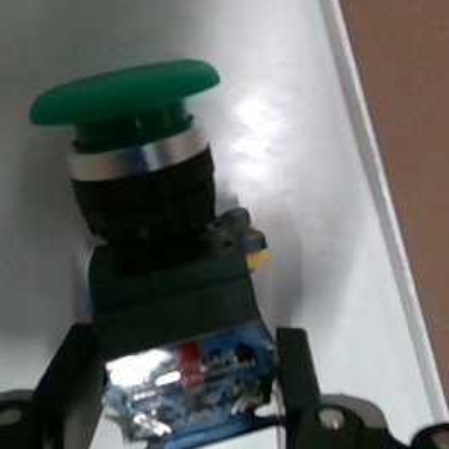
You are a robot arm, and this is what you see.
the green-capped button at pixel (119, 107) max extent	0.033 metres
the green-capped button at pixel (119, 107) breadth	0.016 metres
